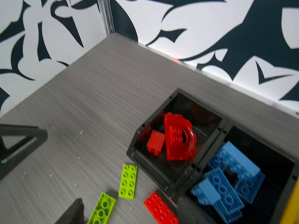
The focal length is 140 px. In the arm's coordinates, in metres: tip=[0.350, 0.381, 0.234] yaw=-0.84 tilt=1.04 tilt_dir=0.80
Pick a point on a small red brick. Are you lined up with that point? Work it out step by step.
Small red brick: at (155, 142)
Going straight down, the gripper lands at: (144, 214)
Error right in the picture ≈ 0.033 m
Error up in the picture ≈ 0.127 m
Picture right, in the arm's axes = (cos(yaw), sin(yaw)) = (cos(-0.84), sin(-0.84)) = (0.667, -0.745)
Picture up, in the arm's axes = (-sin(yaw), cos(yaw)) = (0.745, 0.667)
Move = error right * picture right + error up * picture up = 0.033 * (0.667, -0.745) + 0.127 * (0.745, 0.667) = (0.117, 0.060) m
Goal = tip + move = (0.350, 0.381) + (0.117, 0.060) = (0.467, 0.441) m
Distance to move = sqrt(0.117^2 + 0.060^2) = 0.131 m
Lined up (within 0.02 m)? 0.131 >= 0.02, so no
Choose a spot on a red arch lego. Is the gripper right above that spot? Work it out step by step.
Red arch lego: at (178, 140)
Going straight down, the gripper lands at: (144, 214)
Error right in the picture ≈ 0.082 m
Error up in the picture ≈ 0.126 m
Picture right, in the arm's axes = (cos(yaw), sin(yaw)) = (cos(-0.84), sin(-0.84)) = (0.667, -0.745)
Picture up, in the arm's axes = (-sin(yaw), cos(yaw)) = (0.745, 0.667)
Move = error right * picture right + error up * picture up = 0.082 * (0.667, -0.745) + 0.126 * (0.745, 0.667) = (0.149, 0.023) m
Goal = tip + move = (0.350, 0.381) + (0.149, 0.023) = (0.499, 0.404) m
Distance to move = sqrt(0.149^2 + 0.023^2) = 0.151 m
Lined up (within 0.02 m)? 0.151 >= 0.02, so no
